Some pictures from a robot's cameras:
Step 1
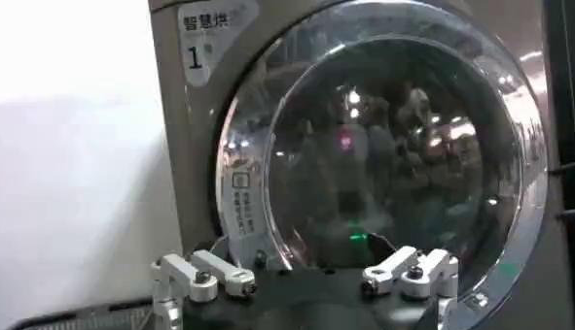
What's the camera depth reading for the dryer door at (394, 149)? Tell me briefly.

Maybe 52.6 centimetres.

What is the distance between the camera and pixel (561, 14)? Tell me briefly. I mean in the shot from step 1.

It's about 58.1 centimetres away.

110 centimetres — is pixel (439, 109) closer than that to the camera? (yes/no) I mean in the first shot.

yes

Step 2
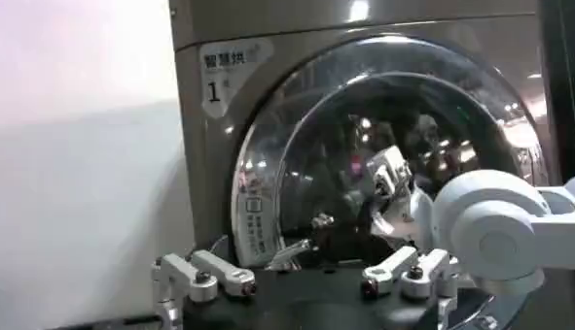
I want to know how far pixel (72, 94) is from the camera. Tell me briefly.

It's 122.5 centimetres away.

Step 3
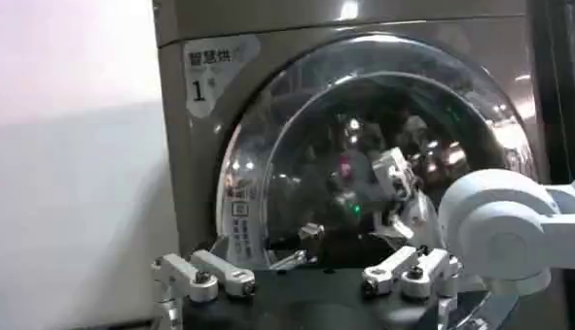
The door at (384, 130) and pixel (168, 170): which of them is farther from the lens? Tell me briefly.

It would be pixel (168, 170).

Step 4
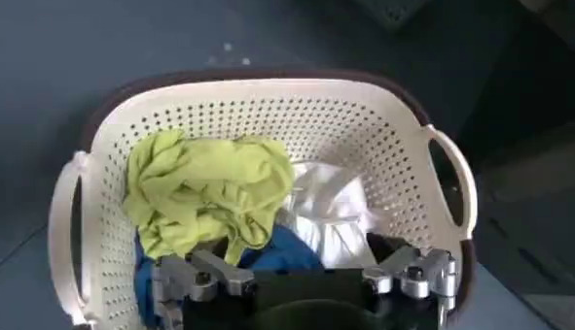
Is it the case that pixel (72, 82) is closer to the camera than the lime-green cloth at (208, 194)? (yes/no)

no

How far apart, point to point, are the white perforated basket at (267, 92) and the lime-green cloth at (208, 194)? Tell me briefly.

approx 14.3 centimetres

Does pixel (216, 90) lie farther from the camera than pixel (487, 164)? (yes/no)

no

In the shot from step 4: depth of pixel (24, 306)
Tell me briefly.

Roughly 43.3 centimetres from the viewpoint.

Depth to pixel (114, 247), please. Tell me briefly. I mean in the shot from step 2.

About 118.7 centimetres.

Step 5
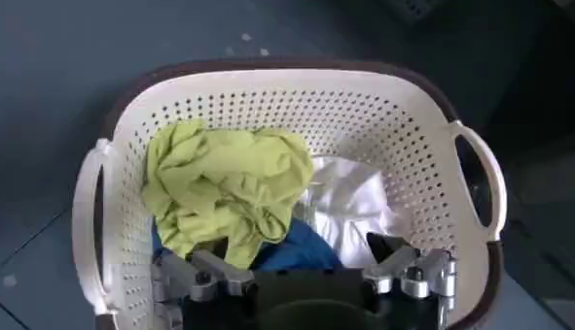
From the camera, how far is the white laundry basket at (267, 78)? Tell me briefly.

It's about 35.4 centimetres away.

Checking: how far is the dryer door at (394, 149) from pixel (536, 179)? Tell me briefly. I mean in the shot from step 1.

That's roughly 23.6 centimetres.

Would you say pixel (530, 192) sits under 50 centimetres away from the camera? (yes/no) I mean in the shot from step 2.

yes

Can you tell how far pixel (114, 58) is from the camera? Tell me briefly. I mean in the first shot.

I'd estimate 117.7 centimetres.

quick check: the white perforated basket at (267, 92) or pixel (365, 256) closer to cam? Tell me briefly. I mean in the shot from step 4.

The white perforated basket at (267, 92) is closer.

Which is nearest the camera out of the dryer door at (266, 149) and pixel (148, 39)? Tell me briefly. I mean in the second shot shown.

Closer: the dryer door at (266, 149)

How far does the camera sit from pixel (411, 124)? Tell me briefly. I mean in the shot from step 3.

That's 53.6 centimetres.

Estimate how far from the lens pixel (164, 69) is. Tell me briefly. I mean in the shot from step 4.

The depth is 61.8 centimetres.

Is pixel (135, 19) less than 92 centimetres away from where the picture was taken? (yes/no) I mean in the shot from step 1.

no

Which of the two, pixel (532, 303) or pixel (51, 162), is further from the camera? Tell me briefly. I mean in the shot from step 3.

Pixel (51, 162) lies farther out.

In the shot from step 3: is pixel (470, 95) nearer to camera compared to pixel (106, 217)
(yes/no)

yes

